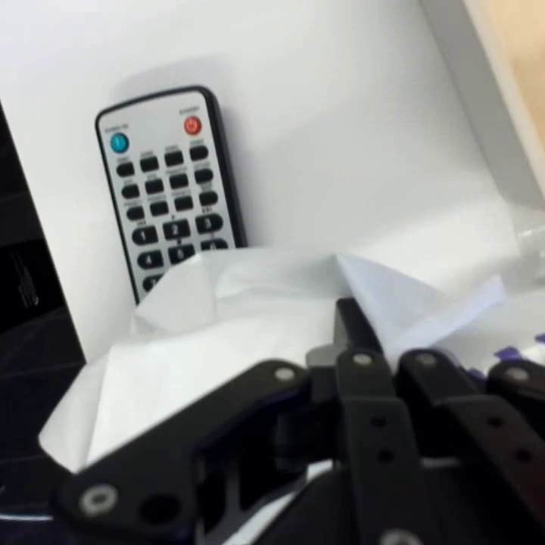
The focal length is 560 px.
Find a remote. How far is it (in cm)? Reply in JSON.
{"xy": [161, 129], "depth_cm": 21.7}
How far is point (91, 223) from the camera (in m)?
0.252
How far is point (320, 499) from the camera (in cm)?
8.8
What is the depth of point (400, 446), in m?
0.091
